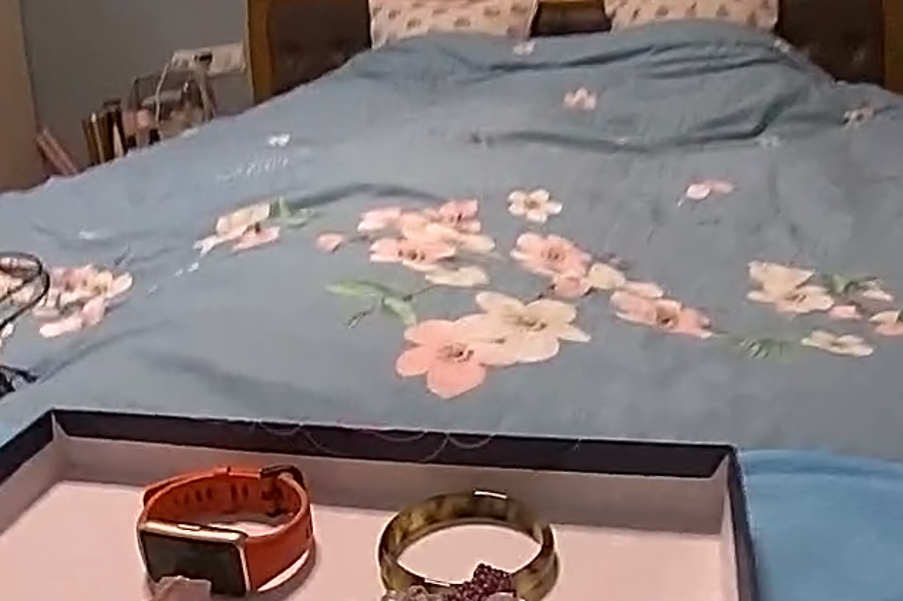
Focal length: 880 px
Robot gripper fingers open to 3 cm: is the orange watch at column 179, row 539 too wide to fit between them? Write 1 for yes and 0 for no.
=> 1
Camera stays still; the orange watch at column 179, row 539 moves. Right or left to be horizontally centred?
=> right
